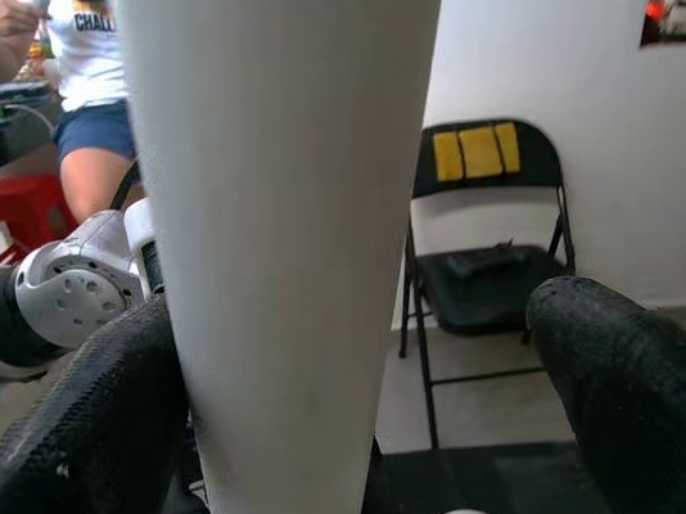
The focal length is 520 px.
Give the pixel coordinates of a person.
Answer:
(86,106)

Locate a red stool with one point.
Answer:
[27, 208]

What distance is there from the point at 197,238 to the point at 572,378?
0.063m

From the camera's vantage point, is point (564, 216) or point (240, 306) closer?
point (240, 306)

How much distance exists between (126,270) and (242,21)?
20.5 centimetres

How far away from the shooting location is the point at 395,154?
0.065 metres

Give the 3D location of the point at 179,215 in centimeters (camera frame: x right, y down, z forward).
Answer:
(-2.0, -0.5, 6.1)

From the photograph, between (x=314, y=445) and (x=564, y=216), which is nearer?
(x=314, y=445)

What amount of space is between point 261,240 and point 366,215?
13 millimetres

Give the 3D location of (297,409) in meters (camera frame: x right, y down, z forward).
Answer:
(-0.007, 0.022, 0.076)

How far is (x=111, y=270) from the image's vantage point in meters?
0.233

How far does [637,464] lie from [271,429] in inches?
1.98

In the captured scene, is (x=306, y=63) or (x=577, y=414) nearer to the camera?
(x=306, y=63)

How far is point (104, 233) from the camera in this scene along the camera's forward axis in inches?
9.27

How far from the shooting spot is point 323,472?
8.6 cm

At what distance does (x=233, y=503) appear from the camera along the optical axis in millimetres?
89

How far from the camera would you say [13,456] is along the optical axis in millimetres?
58

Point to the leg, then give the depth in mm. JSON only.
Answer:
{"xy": [289, 195], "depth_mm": 60}

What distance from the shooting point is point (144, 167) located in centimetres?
6.3

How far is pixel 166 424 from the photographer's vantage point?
74mm
